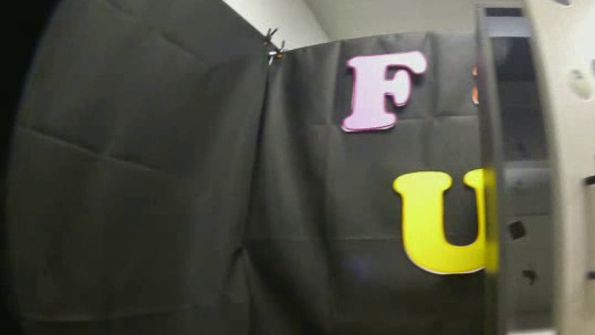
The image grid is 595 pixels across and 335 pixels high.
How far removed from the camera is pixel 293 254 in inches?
42.44

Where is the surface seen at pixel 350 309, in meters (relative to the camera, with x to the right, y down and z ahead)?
(0.132, 0.460, 0.934)

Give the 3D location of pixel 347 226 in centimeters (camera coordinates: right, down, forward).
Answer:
(14.6, 19.6, 102.0)

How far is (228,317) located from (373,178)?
2.266 ft

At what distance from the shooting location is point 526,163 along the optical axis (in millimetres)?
684

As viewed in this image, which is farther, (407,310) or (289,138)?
(289,138)

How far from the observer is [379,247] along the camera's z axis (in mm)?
948

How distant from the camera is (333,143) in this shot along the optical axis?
3.784 ft

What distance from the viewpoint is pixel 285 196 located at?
1.17 metres

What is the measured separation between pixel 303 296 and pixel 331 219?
0.934 ft

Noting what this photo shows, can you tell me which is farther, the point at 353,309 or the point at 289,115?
the point at 289,115

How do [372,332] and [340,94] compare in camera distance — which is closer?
[372,332]

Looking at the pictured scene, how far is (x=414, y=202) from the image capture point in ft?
3.07

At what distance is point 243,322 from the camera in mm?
1088

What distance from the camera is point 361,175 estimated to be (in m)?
1.06

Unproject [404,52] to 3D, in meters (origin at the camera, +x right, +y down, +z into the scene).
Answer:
(0.350, -0.479, 1.171)

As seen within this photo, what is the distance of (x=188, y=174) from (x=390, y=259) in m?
0.68

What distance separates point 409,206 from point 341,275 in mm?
307

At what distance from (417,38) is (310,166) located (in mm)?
658

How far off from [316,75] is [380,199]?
24.53 inches

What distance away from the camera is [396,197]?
97.5cm
